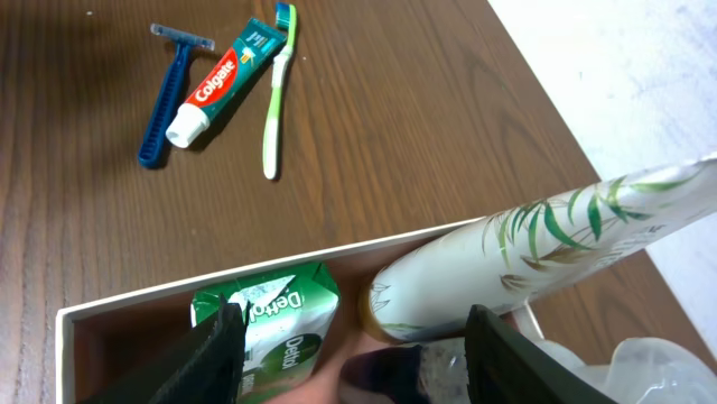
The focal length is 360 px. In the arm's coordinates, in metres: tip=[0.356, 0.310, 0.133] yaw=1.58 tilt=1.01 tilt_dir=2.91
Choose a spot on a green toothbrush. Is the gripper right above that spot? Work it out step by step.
Green toothbrush: at (270, 173)
Going straight down, the gripper lands at: (292, 365)
Offset right in the picture ≈ -0.017 m
Offset up in the picture ≈ 0.128 m
Picture right, in the arm's axes = (cos(yaw), sin(yaw)) = (cos(1.58), sin(1.58)) = (-0.009, 1.000)
Picture up, in the arm's axes = (-sin(yaw), cos(yaw)) = (-1.000, -0.009)
Move = offset right · picture right + offset up · picture up = -0.017 · (-0.009, 1.000) + 0.128 · (-1.000, -0.009) = (-0.128, -0.018) m
New position = tip + move = (0.356, 0.310) + (-0.128, -0.018) = (0.228, 0.292) m
Length of the move = √((-0.128)² + (-0.018)²) = 0.129 m
Lined up (within 0.02 m)? 0.129 ≥ 0.02, so no
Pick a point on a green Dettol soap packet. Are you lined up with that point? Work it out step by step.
Green Dettol soap packet: at (289, 295)
Going straight down, the gripper lands at: (292, 365)
Offset right in the picture ≈ -0.009 m
Offset up in the picture ≈ 0.022 m
Picture right, in the arm's axes = (cos(yaw), sin(yaw)) = (cos(1.58), sin(1.58)) = (-0.009, 1.000)
Picture up, in the arm's axes = (-sin(yaw), cos(yaw)) = (-1.000, -0.009)
Move = offset right · picture right + offset up · picture up = -0.009 · (-0.009, 1.000) + 0.022 · (-1.000, -0.009) = (-0.022, -0.009) m
New position = tip + move = (0.356, 0.310) + (-0.022, -0.009) = (0.334, 0.301) m
Length of the move = √((-0.022)² + (-0.009)²) = 0.024 m
Lined up (within 0.02 m)? 0.024 ≥ 0.02, so no
